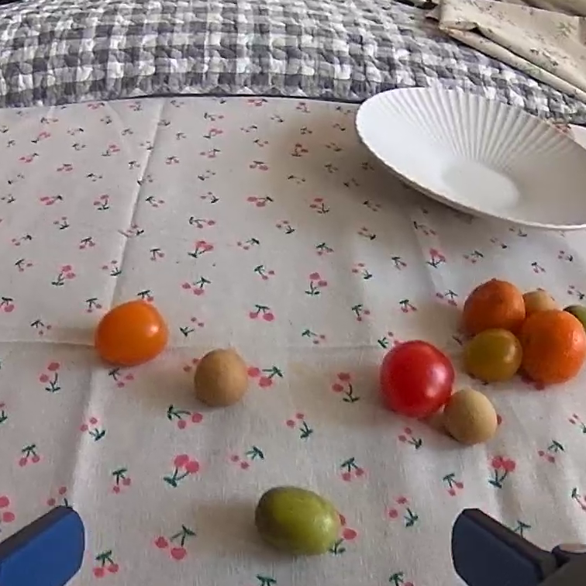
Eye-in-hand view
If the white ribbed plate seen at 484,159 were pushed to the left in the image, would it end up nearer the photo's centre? Yes
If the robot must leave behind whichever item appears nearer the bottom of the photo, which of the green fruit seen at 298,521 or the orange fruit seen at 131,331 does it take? The orange fruit
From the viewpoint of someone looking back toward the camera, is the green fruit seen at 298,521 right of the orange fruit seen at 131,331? No
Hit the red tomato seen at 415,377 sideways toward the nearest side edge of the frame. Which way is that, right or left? Right
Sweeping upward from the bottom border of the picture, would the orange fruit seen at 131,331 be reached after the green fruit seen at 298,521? Yes
